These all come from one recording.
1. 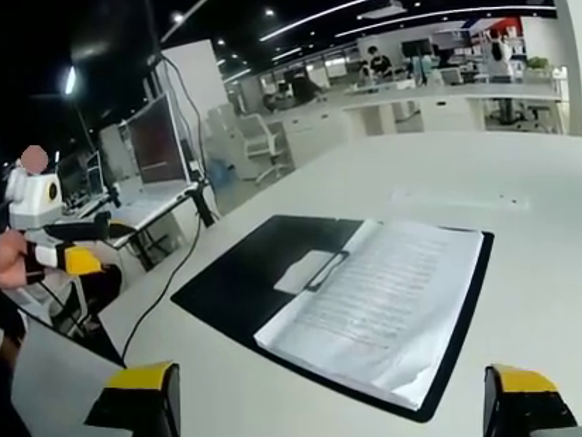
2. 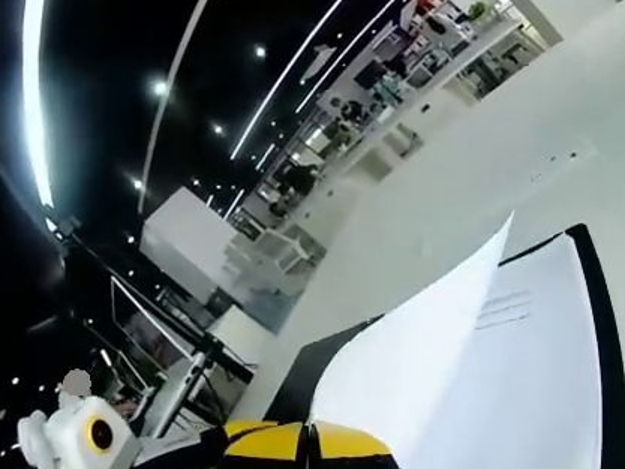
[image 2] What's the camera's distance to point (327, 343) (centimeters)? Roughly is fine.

49 centimetres

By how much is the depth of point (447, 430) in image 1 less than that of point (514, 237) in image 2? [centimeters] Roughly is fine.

12 centimetres

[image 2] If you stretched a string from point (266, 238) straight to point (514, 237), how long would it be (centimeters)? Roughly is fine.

334 centimetres

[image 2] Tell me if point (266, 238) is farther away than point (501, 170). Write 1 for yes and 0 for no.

1

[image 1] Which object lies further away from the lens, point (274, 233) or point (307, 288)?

Point (274, 233)

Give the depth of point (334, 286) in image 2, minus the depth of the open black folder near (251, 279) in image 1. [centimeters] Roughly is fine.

19 centimetres

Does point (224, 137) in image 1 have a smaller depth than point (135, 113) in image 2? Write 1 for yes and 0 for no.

0

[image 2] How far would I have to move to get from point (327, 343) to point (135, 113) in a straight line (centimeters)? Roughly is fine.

351 centimetres

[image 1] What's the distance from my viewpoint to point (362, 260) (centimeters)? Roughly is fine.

43 centimetres

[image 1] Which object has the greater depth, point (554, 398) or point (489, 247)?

Point (489, 247)

